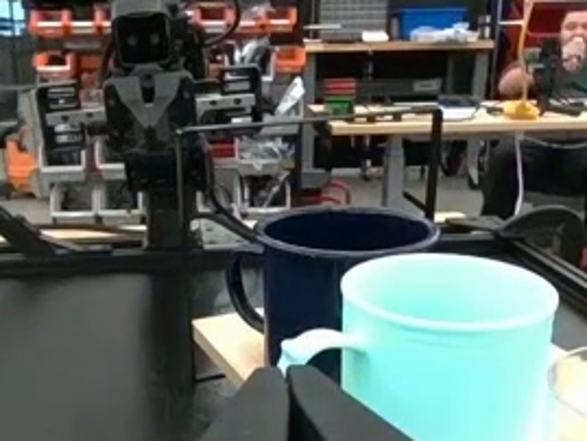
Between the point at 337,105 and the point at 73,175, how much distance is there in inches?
39.12

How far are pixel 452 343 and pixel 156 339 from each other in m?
0.35

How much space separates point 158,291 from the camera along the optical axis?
671 millimetres

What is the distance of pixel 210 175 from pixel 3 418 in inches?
14.01

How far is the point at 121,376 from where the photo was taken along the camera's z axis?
0.50 m

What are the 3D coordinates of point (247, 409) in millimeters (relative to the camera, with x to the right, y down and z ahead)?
(-6, 23, 86)

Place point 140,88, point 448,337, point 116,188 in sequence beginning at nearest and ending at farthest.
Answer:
point 448,337
point 140,88
point 116,188

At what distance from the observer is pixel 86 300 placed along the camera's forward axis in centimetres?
64.4

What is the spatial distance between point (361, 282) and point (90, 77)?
2.09 meters

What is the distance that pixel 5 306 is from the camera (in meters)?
0.63

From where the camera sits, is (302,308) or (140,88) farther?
(140,88)

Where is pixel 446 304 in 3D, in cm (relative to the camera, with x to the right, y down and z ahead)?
(6.6, 3.7, 31.8)

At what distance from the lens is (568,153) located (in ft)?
8.13

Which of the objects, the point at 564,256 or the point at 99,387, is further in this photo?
the point at 564,256

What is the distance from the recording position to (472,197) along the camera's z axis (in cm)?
278.5

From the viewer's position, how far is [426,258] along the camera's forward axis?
1.097ft

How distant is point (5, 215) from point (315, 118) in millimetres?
1621

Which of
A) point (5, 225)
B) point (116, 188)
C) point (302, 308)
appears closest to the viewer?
point (302, 308)

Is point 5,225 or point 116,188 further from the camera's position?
point 116,188

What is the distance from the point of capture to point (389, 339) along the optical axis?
27.2 cm

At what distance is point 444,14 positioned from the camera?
3.82 m

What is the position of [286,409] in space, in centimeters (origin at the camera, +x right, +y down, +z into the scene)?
(-0.1, 2.4, 8.8)

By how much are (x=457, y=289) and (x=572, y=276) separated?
0.39 meters
